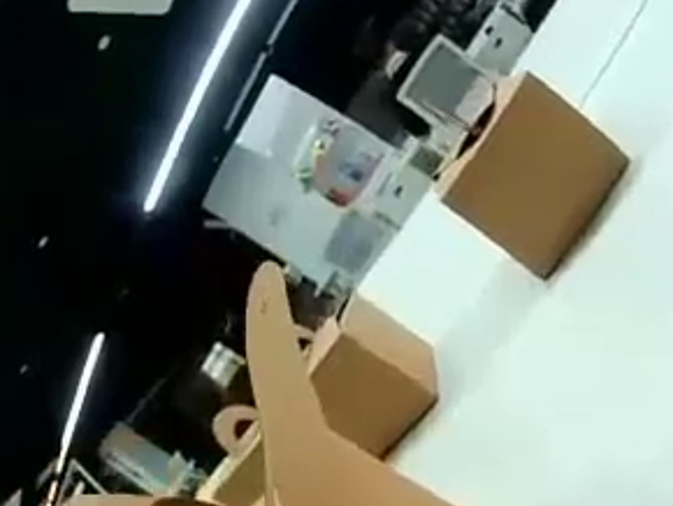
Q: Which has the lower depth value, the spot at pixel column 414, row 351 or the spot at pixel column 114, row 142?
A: The spot at pixel column 414, row 351
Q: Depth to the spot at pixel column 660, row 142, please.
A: 23.0 centimetres
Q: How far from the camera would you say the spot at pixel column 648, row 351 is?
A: 15.9 centimetres
